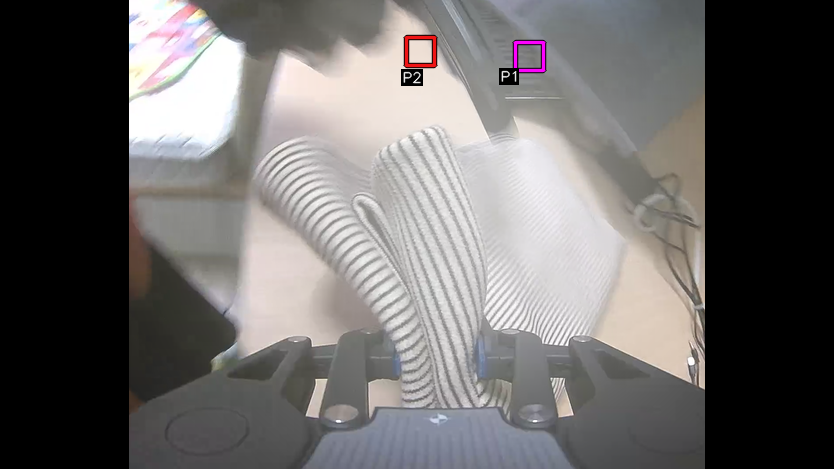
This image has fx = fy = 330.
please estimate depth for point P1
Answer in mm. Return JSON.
{"value_mm": 437}
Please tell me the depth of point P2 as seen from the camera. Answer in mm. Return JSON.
{"value_mm": 400}
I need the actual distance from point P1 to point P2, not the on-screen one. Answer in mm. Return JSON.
{"value_mm": 175}
